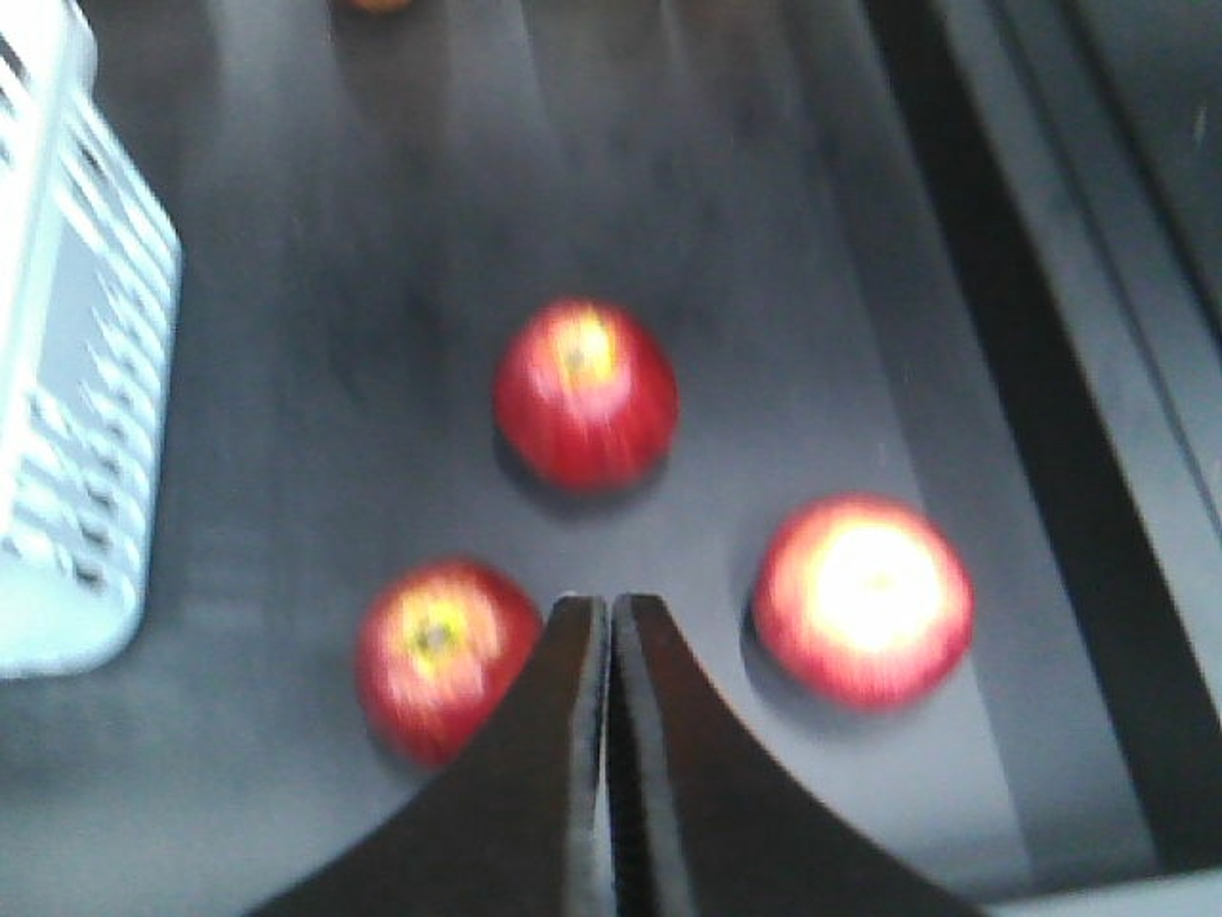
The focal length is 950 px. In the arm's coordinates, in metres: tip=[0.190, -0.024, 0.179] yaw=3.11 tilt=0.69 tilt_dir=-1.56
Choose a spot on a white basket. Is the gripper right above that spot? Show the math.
White basket: pixel (90, 256)
Going straight down, the gripper lands at: (625, 716)
Gap right in the image ≈ -0.200 m
Gap up in the image ≈ 0.159 m
Image right, in the arm's axes = (cos(yaw), sin(yaw)) = (cos(3.11), sin(3.11)) = (-1.000, 0.032)
Image up, in the arm's axes = (-sin(yaw), cos(yaw)) = (-0.032, -1.000)
Move = gap right * image right + gap up * image up = -0.200 * (-1.000, 0.032) + 0.159 * (-0.032, -1.000) = (0.195, -0.165) m
Target = tip + move = (0.190, -0.024) + (0.195, -0.165) = (0.385, -0.189) m
Length of the move = sqrt(0.195^2 + (-0.165)^2) = 0.255 m
Lined up (within 0.02 m)? 0.255 >= 0.02, so no
